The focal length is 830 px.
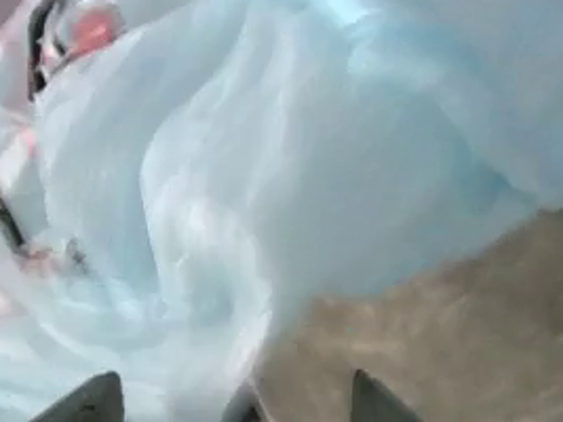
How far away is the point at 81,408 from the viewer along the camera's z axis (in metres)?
0.12

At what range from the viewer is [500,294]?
0.42m

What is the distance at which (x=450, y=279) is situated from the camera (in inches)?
17.83

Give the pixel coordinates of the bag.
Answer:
(311, 125)

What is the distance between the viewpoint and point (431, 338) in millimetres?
459
